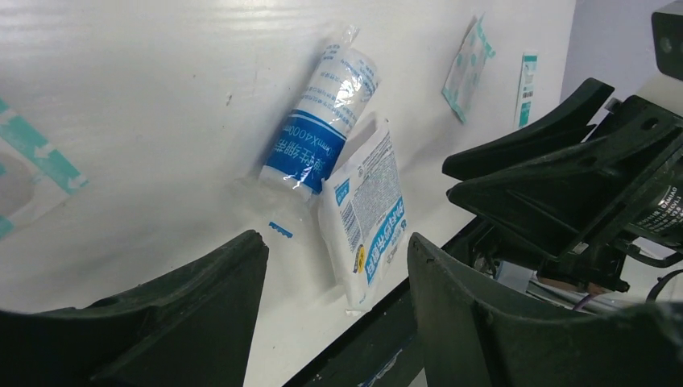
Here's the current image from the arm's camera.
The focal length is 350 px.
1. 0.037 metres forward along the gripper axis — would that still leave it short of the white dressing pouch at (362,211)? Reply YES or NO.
YES
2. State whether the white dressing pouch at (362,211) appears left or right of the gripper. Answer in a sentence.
The white dressing pouch at (362,211) lies to the gripper's right.
